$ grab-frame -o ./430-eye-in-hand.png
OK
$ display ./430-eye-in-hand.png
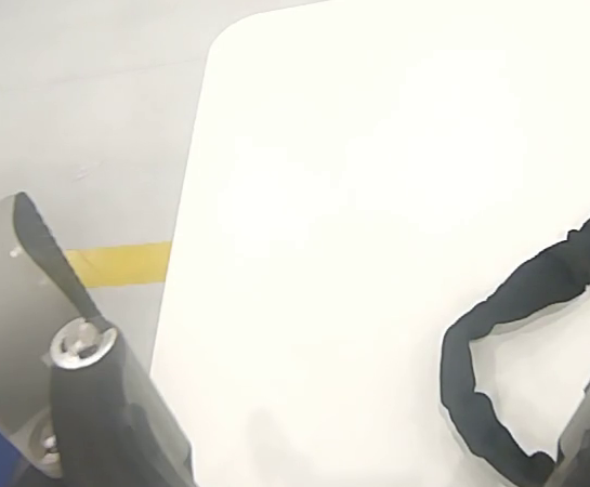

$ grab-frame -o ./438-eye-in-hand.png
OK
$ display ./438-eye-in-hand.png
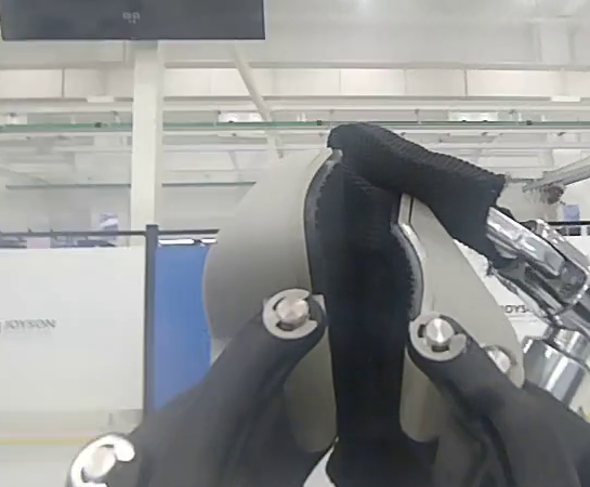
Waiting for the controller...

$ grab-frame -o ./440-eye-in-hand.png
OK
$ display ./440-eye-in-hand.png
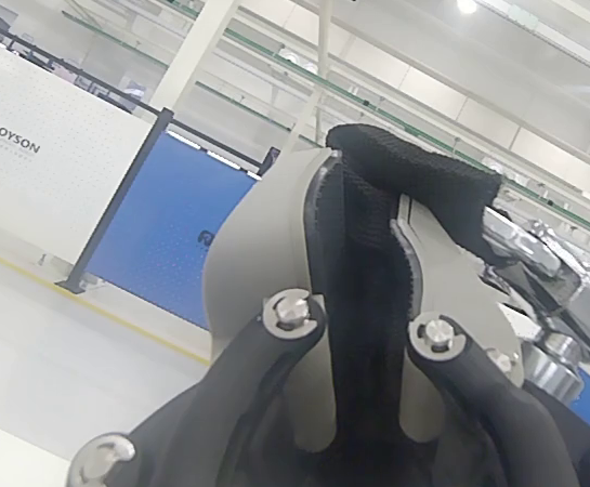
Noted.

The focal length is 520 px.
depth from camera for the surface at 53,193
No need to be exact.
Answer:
Approx. 329 centimeters.
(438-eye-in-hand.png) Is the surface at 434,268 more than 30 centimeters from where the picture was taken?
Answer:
No.
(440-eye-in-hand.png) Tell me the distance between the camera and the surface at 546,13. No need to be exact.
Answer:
Approx. 425 centimeters.
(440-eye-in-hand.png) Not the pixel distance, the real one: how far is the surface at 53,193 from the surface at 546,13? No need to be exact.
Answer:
Approx. 419 centimeters.
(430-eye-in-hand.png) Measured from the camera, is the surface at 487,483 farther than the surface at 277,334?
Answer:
No.
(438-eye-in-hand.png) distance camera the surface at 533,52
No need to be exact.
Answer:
Approx. 537 centimeters.
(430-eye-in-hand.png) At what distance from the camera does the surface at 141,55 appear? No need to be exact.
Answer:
Approx. 164 centimeters.
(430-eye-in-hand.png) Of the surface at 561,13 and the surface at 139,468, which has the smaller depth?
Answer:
The surface at 139,468.
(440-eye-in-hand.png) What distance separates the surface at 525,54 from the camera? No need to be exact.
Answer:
Approx. 495 centimeters.
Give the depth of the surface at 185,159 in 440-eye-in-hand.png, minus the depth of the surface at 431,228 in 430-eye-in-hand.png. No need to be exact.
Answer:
299 centimeters.
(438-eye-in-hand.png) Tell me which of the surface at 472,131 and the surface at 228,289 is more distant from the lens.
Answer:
The surface at 472,131.
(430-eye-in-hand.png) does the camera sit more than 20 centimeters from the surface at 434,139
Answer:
Yes.
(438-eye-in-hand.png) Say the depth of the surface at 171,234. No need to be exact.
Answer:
Approx. 344 centimeters.
